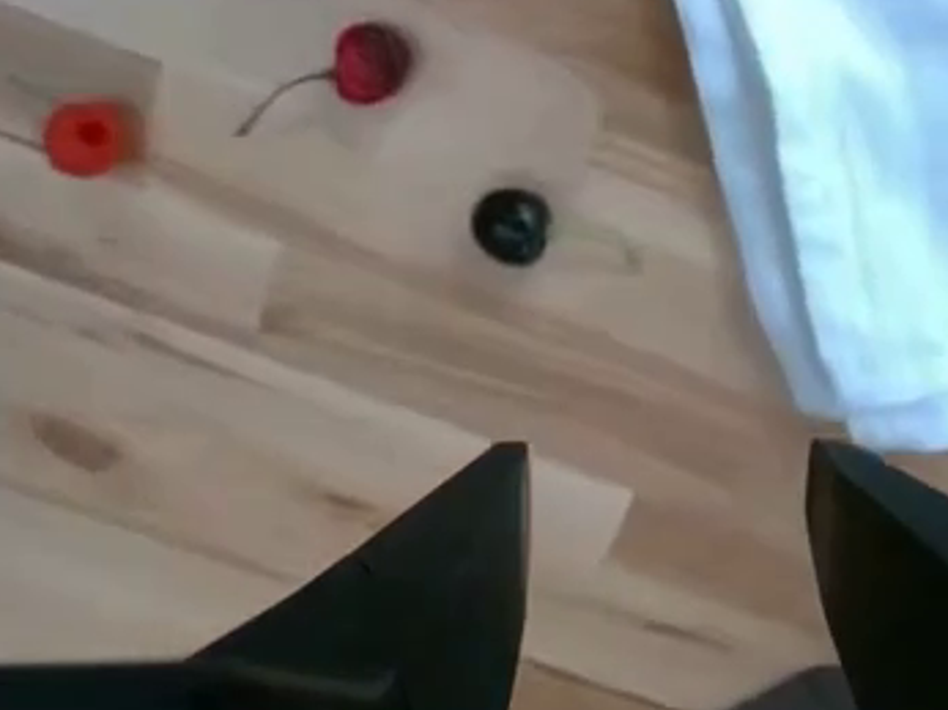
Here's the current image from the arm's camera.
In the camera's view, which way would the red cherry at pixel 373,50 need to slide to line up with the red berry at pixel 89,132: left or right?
left
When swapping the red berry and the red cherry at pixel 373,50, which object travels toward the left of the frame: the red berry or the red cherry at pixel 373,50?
the red cherry
